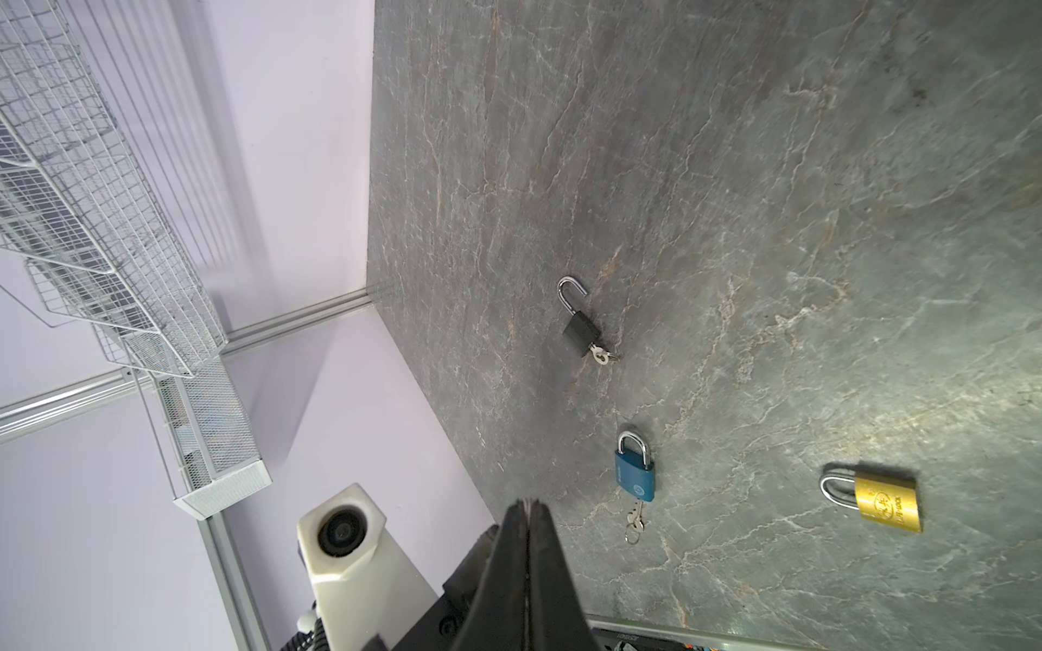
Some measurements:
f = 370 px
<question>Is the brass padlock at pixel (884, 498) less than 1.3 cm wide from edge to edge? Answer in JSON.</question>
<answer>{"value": false}</answer>
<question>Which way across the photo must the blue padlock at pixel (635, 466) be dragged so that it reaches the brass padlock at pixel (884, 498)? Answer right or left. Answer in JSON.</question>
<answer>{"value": "right"}</answer>
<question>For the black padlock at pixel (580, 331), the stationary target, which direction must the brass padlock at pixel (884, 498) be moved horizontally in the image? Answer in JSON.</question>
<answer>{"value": "left"}</answer>
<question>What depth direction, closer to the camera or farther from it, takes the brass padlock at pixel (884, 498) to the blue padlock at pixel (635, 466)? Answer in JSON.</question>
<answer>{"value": "farther"}</answer>
